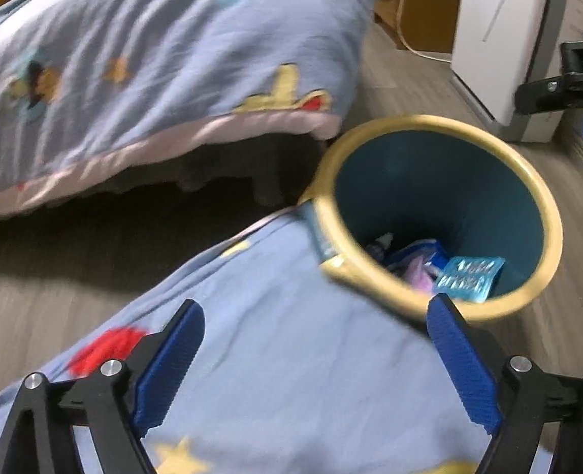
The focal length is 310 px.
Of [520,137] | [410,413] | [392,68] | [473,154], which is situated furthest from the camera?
[392,68]

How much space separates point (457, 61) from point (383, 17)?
57.5 cm

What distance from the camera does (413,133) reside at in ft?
1.14

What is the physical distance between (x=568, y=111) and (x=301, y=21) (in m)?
0.95

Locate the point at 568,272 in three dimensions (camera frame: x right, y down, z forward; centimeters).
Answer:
(56.7, 8.6, 45.6)

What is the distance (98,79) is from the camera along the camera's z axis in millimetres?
310

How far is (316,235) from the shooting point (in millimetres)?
265

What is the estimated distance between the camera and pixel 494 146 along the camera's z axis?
308 mm

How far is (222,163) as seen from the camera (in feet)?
1.45

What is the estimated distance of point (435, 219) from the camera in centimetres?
43.7

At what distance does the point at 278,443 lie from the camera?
18.9 cm

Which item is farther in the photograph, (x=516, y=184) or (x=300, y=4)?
(x=516, y=184)

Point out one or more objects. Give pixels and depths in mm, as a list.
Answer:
- blue cartoon quilt (128, 49): 284 mm

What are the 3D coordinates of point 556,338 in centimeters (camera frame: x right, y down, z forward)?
(46.9, 19.5, 39.1)

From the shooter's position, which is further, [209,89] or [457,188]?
[457,188]

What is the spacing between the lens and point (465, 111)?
2.619 feet

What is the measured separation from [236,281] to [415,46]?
1.29 m

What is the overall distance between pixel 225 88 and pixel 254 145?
15.8cm
